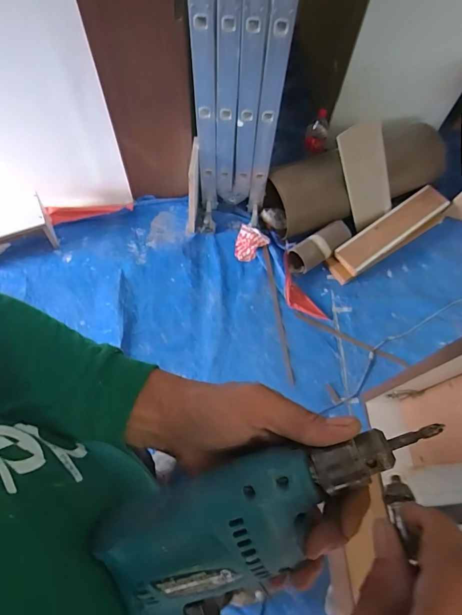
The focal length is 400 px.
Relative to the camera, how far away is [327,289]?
1637mm

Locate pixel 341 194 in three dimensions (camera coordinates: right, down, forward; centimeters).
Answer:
(45.8, -46.8, 163.4)

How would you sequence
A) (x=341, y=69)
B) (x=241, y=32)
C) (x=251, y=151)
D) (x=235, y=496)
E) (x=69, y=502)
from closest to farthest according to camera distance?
(x=235, y=496)
(x=69, y=502)
(x=241, y=32)
(x=251, y=151)
(x=341, y=69)

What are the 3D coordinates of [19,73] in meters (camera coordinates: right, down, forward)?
(-0.731, -0.809, 1.365)

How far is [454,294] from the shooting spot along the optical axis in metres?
1.601

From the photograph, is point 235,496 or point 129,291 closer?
point 235,496

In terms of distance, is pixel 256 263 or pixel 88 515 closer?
pixel 88 515

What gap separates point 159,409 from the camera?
0.994 feet

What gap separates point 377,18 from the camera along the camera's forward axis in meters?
1.425

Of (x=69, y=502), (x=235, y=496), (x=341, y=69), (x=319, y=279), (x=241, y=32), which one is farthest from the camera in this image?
(x=341, y=69)

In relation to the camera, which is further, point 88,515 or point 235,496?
point 88,515

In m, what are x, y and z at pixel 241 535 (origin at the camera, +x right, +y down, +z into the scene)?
(0.007, 0.139, 0.240)

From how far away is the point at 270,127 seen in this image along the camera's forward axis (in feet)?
4.483

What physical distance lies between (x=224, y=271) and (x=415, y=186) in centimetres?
98.5

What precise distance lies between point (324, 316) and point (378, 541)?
4.742ft

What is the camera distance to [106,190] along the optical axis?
5.917ft

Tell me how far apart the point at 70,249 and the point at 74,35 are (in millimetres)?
815

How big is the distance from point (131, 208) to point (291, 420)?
1673mm

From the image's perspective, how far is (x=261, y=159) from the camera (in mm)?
1498

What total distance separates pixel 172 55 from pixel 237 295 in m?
0.866

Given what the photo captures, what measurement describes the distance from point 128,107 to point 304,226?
2.681 ft

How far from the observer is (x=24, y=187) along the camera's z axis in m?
1.798

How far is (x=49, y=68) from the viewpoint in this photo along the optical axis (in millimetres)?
1342
